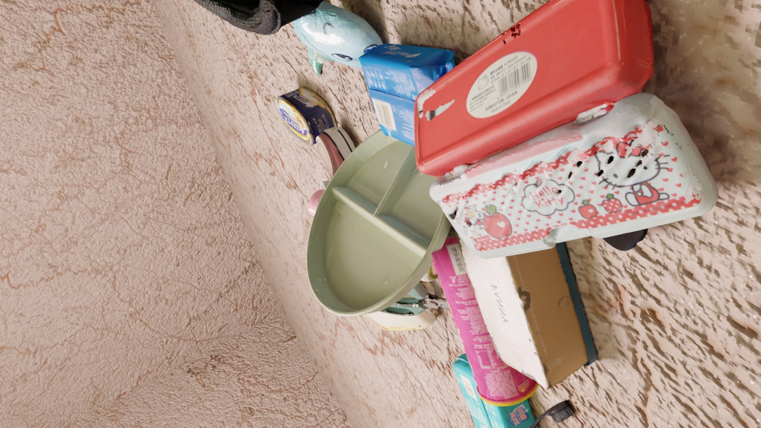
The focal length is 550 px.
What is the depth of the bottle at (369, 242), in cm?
69.8
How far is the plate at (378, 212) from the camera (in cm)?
60.2
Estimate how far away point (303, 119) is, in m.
0.881
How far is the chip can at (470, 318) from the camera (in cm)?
59.3
